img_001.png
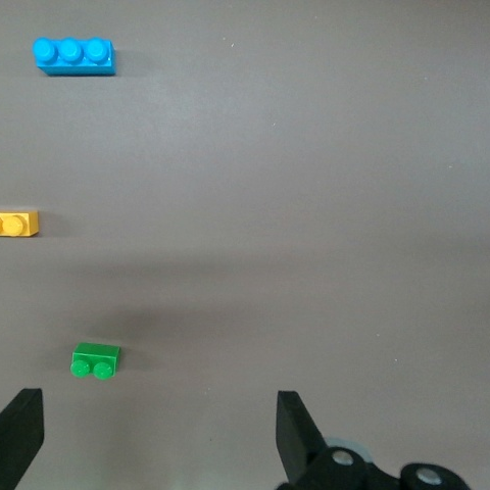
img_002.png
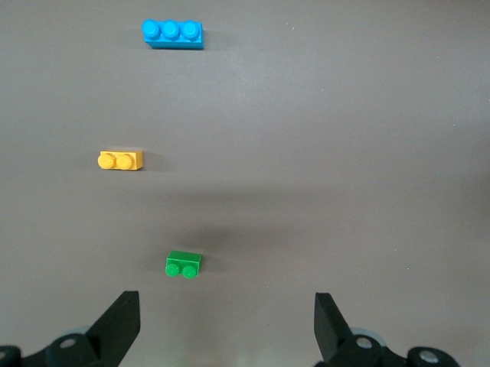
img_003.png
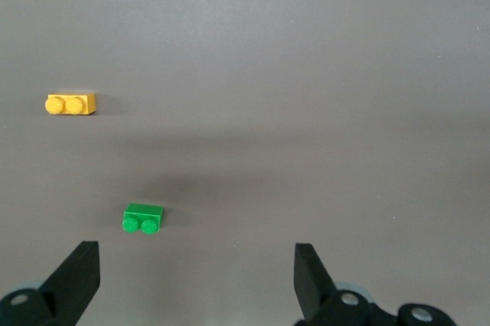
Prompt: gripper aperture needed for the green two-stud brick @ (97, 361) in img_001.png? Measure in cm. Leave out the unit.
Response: 6.6

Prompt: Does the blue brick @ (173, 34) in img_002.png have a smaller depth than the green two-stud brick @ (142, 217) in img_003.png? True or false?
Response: true

